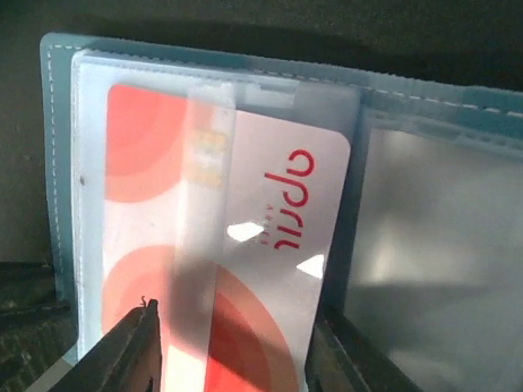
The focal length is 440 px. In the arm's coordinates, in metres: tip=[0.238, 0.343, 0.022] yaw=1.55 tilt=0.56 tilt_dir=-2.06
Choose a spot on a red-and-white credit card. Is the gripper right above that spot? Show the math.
Red-and-white credit card: pixel (242, 240)
Going straight down, the gripper lands at: (232, 329)
Gap right in the image: about 0.005 m
Gap up in the image: about 0.022 m
Image right, in the arm's axes = (cos(yaw), sin(yaw)) = (cos(1.55), sin(1.55)) = (0.021, 1.000)
Image up, in the arm's axes = (-sin(yaw), cos(yaw)) = (-1.000, 0.021)
Move = gap right * image right + gap up * image up = 0.005 * (0.021, 1.000) + 0.022 * (-1.000, 0.021) = (-0.022, 0.005) m
New position = tip + move = (0.238, 0.343) + (-0.022, 0.005) = (0.216, 0.348) m
Length of the move = sqrt((-0.022)^2 + 0.005^2) = 0.023 m
Lined up (within 0.02 m)? 0.023 >= 0.02, so no
